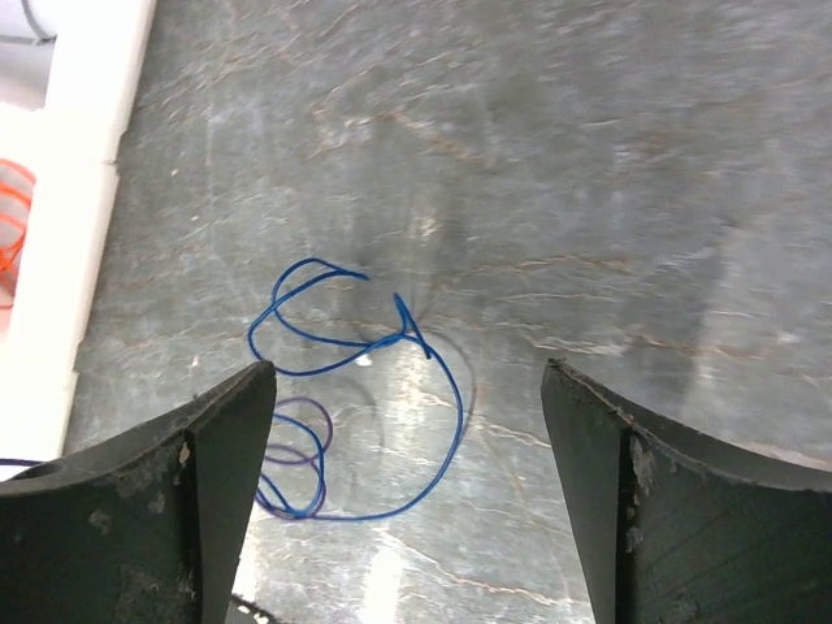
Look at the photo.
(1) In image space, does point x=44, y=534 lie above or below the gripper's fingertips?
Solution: below
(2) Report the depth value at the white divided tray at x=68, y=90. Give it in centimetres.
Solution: 21.2 cm
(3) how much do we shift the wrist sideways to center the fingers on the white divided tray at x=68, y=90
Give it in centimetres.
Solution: 14.2 cm to the left
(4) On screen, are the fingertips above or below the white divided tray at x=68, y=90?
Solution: below
